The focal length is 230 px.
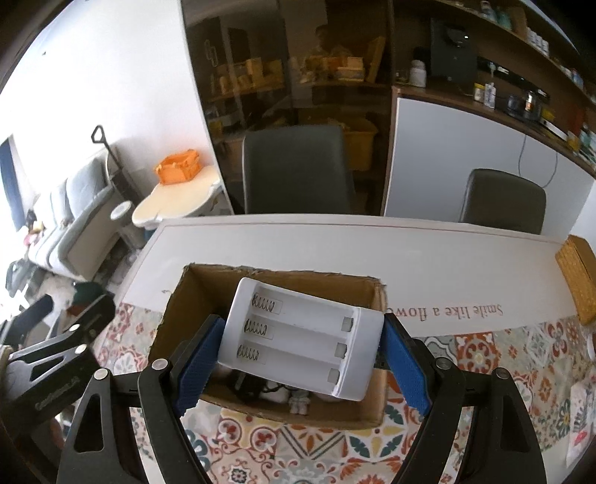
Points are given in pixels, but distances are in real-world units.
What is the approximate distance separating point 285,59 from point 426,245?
0.875 meters

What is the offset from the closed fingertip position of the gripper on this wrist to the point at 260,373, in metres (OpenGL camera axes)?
(-0.021, -0.019, 0.031)

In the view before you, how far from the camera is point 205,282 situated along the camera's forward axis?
0.937 feet

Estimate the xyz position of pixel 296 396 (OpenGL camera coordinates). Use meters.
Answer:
(-0.007, -0.189, -0.270)

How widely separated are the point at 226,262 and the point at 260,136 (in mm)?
500

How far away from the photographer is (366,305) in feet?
0.866

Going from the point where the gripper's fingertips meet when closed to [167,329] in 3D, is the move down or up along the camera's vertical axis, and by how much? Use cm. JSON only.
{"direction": "down", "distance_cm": 4.6}

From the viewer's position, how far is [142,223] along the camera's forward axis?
43.03 inches

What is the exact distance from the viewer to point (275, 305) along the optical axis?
110 mm

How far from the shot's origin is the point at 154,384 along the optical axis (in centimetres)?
5.8

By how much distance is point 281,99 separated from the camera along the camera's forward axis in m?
0.841

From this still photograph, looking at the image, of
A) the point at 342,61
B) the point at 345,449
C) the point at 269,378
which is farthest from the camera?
the point at 342,61

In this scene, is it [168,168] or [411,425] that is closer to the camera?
[411,425]

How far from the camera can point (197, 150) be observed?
1353 mm

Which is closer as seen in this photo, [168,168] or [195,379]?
[195,379]

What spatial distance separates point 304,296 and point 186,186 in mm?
1422

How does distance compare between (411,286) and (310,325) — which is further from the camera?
(411,286)

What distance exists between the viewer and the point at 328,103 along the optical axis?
848mm

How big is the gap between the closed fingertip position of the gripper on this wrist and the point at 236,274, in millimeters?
150

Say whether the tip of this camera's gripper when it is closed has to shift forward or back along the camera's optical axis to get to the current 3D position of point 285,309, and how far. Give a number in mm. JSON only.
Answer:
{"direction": "back", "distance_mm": 20}

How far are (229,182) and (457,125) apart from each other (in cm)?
115.0

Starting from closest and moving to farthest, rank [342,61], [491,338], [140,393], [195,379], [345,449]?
[140,393] → [195,379] → [345,449] → [491,338] → [342,61]

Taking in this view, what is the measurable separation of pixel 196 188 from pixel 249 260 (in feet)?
3.259

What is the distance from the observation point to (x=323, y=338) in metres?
0.105

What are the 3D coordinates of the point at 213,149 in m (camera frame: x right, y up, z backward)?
(-0.441, 0.535, -0.999)

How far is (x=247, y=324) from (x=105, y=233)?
6.867 ft

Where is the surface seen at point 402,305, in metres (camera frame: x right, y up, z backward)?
(0.175, -0.085, -0.366)
